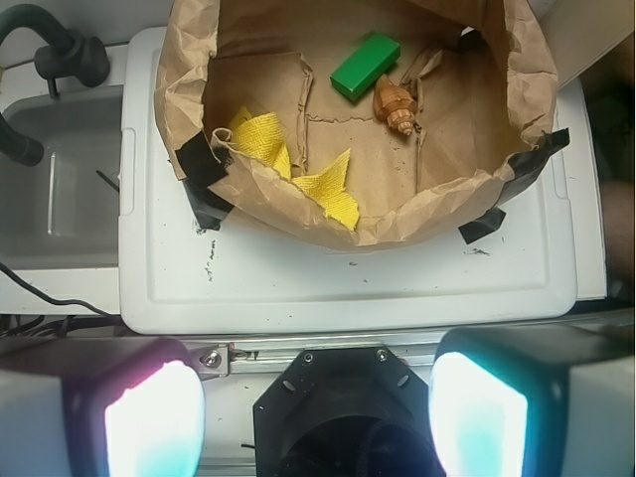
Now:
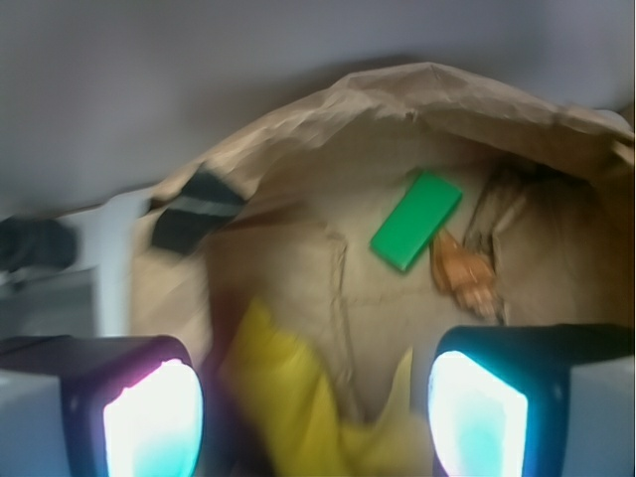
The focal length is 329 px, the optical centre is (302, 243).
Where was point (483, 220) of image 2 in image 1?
[413, 70]
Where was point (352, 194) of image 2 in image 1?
[324, 44]
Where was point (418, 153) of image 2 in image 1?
[374, 19]
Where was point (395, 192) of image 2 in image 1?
[354, 46]
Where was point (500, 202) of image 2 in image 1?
[426, 58]
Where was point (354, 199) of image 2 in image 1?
[325, 48]
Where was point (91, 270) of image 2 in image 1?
[120, 86]
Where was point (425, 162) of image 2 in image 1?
[379, 27]
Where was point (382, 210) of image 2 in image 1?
[344, 59]
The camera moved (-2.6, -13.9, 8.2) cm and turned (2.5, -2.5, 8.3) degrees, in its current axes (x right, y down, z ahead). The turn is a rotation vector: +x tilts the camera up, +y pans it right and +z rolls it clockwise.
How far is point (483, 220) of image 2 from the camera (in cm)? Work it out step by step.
Same point in image 1: (413, 70)
Lens distortion: small
Without the rotation = (413, 70) rotated by (-2.5, 2.5, -8.3) degrees = (401, 71)
Parallax in y = 71 - 220 = -149 px
Pixels from centre = 71 - 243 = -172 px
Depth = (focal length * move down - pixels from centre * move ahead) / parallax = (329 * (-13.9) - (-172) * 8.2) / (-149) = (-4573.1 - (-1410.4)) / (-149) = -3162.7 / (-149) = 21.2 cm
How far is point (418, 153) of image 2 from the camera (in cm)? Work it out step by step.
Same point in image 1: (374, 19)
Lens distortion: too large to triangulate
Depth by eye ≈ 20.6 cm
